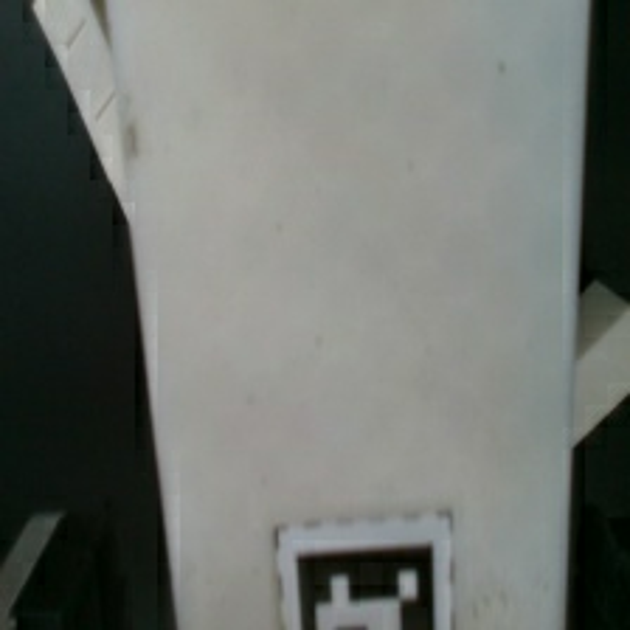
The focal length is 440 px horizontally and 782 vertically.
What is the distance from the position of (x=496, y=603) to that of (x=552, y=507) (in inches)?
0.43

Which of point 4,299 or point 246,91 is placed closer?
point 246,91

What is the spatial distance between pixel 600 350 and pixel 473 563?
17.3 centimetres

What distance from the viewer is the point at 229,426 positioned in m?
0.06

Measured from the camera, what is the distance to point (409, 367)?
0.06 m

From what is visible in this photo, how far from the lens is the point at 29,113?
205 mm

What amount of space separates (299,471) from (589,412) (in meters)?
0.19

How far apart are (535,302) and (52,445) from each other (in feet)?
0.79

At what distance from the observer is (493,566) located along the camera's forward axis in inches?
2.43

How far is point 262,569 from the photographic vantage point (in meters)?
0.06

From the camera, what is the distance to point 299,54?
53 millimetres

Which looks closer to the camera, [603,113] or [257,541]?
[257,541]

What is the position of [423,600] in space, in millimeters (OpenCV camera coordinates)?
(15, 23, 63)

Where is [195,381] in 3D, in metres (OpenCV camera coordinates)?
(-0.017, 0.005, 0.060)

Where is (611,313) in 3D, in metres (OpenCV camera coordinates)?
(0.130, 0.001, 0.199)

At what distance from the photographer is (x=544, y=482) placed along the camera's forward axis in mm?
60

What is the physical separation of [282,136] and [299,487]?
27mm

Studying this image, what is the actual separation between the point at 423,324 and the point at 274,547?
1.07 inches

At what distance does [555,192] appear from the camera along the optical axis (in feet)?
0.18

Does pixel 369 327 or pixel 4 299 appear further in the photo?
pixel 4 299

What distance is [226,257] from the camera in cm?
5.7
